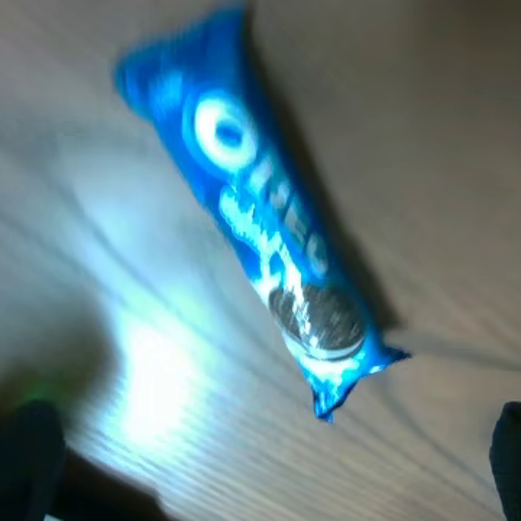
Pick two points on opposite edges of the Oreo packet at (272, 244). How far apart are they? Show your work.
Real size ~ 17.7 cm
Edge pixels: (174, 36), (345, 397)
Size in the image = sqrt((345 - 174)**2 + (397 - 36)**2) = 399 px
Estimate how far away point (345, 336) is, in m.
0.21
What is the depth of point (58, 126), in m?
0.22
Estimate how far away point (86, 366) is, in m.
0.26
